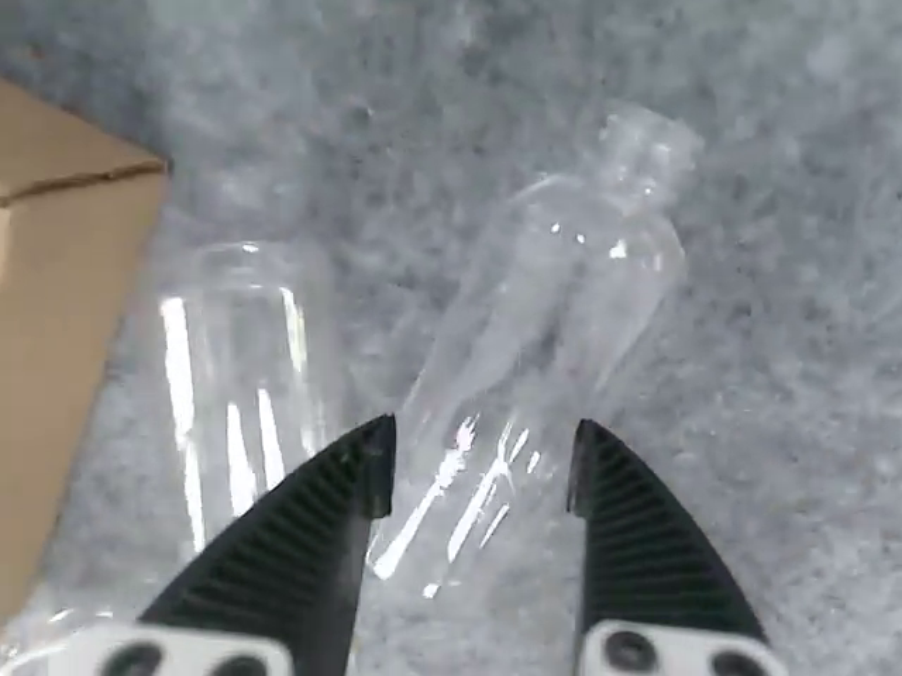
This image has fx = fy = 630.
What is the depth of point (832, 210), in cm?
14.6
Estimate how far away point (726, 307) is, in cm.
15.5
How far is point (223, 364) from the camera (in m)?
0.173
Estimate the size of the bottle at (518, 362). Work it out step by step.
Actual size: about 14.9 cm
Edges: (390, 583), (662, 117)
Size in pixels = sqrt((662 - 390)^2 + (583 - 117)^2) = 540 px
